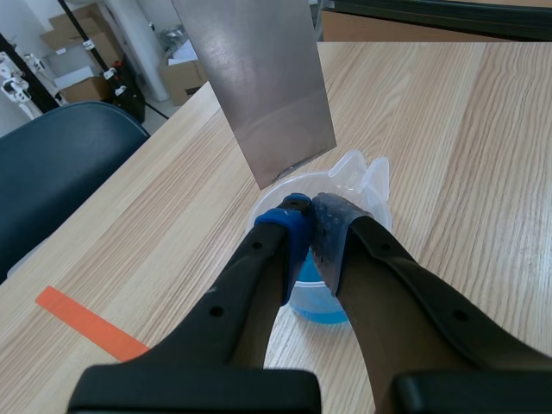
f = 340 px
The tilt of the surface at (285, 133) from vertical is 6 deg.
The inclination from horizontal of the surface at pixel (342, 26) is 73 deg.
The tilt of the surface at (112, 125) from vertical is 34 deg.
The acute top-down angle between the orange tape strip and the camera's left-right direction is 29 deg.
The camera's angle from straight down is 44 deg.
